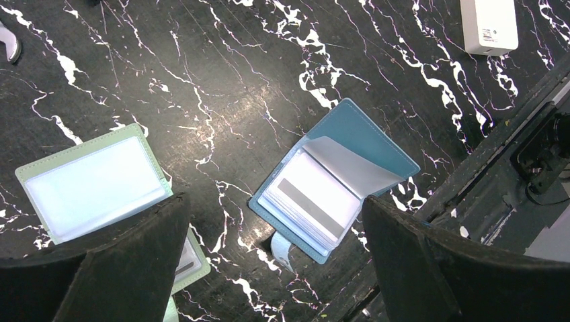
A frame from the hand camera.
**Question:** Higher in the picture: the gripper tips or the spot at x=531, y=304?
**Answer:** the gripper tips

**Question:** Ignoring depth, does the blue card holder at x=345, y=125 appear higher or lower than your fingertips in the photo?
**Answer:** higher

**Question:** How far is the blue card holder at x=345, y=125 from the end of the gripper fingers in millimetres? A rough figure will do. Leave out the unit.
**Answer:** 157

